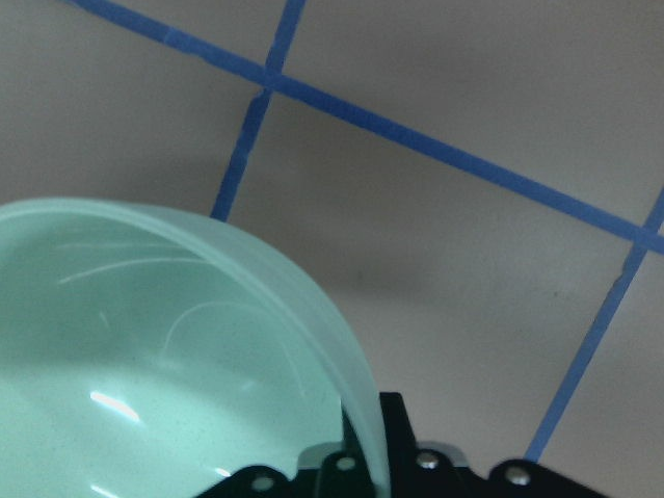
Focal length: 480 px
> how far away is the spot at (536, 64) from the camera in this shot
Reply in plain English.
Its depth is about 26.3 cm.
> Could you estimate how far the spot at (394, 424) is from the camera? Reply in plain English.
It's 13.5 cm away.
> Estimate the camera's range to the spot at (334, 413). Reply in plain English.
Somewhere near 15.9 cm.
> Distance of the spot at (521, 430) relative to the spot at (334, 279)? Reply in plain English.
roughly 15.2 cm
